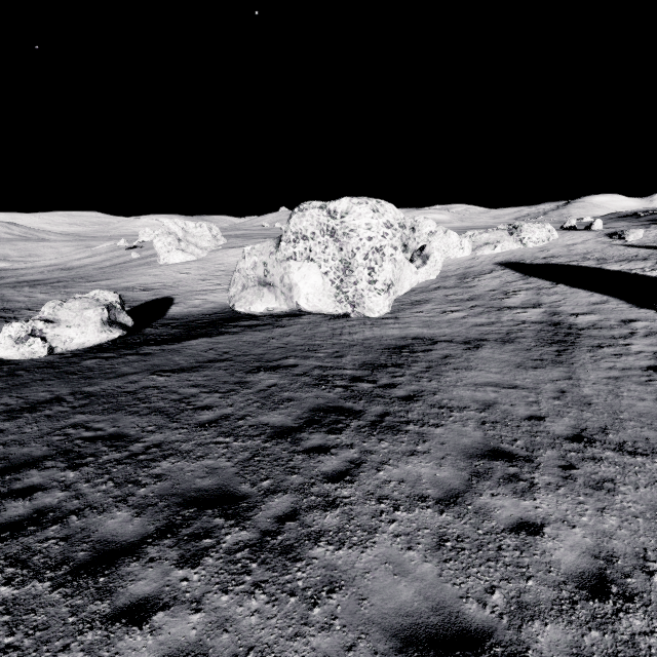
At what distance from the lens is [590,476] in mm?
6535

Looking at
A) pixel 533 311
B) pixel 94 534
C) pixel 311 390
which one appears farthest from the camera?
pixel 533 311

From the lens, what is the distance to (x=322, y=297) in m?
20.1

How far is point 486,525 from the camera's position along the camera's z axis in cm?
545

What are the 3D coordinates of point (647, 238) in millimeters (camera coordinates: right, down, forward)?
(31656, -8921, 32625)

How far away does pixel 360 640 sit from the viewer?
388 centimetres

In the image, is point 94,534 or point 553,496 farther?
point 553,496

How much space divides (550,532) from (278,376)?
8.83m

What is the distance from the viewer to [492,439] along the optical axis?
25.6ft

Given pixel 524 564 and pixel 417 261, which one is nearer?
pixel 524 564

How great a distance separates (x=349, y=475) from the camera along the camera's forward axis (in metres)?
6.66

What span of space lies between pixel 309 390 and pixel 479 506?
238 inches

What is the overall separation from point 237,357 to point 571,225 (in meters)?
47.0

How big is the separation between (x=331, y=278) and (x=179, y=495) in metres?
15.3

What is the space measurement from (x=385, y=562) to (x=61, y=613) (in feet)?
14.1

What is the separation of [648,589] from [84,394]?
46.3 feet

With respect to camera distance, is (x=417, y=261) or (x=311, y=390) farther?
(x=417, y=261)

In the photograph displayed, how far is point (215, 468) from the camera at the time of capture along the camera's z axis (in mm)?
6973

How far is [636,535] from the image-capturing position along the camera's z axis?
522cm

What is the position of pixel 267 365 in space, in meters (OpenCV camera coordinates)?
(-2.46, 1.51, 13.25)

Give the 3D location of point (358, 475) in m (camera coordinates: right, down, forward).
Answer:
(0.61, 2.98, 6.65)

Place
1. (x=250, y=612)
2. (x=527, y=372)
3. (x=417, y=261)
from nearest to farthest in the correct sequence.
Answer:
(x=250, y=612), (x=527, y=372), (x=417, y=261)

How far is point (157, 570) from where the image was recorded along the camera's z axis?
15.6 ft
